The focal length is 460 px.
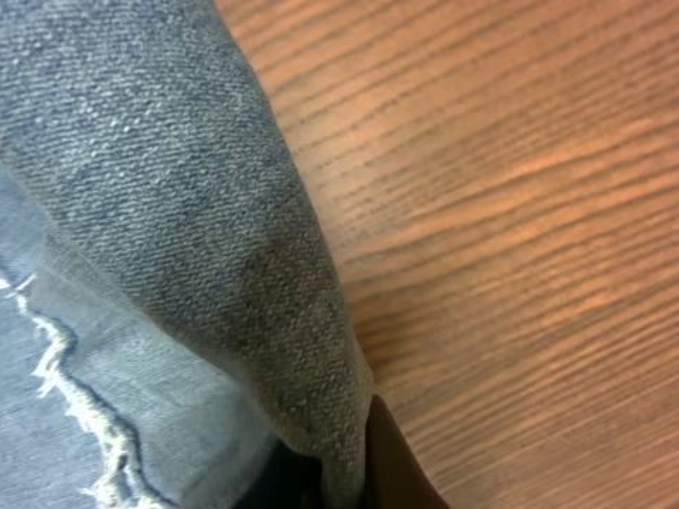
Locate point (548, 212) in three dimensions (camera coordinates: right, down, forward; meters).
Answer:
(0.094, -0.019, 0.205)

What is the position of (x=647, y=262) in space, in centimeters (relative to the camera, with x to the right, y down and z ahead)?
(13.9, 0.3, 20.5)

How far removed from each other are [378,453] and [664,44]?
0.236 metres

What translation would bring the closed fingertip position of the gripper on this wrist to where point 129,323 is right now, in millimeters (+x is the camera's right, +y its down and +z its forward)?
(-81, -8, 82)

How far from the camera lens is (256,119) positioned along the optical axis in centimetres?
9.2

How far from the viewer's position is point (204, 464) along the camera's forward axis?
0.598 feet

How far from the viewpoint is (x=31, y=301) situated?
183mm

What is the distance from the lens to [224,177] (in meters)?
0.092

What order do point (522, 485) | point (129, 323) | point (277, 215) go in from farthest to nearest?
1. point (522, 485)
2. point (129, 323)
3. point (277, 215)

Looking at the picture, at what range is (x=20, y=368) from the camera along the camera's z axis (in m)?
0.186

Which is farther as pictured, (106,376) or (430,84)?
(430,84)

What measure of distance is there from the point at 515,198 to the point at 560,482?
12.8 cm

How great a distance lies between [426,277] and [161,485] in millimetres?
139

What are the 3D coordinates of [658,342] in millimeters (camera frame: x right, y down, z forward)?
(143, 40, 204)

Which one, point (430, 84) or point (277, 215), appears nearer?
point (277, 215)

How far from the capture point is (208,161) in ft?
0.303

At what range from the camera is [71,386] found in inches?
7.22

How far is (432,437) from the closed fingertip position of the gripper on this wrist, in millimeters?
123

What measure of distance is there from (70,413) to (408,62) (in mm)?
207

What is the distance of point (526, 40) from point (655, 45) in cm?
6.0

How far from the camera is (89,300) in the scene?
177 millimetres

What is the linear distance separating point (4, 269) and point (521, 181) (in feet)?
0.727

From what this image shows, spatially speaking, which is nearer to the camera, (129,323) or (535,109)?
(129,323)

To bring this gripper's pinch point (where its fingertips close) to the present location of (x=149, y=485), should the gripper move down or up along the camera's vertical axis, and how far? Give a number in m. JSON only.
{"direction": "down", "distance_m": 0.059}

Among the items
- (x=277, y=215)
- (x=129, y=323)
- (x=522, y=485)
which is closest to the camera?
(x=277, y=215)

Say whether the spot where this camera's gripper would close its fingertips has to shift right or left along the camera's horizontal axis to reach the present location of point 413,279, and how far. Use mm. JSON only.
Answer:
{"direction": "right", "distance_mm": 33}

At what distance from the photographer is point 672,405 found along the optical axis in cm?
20.4
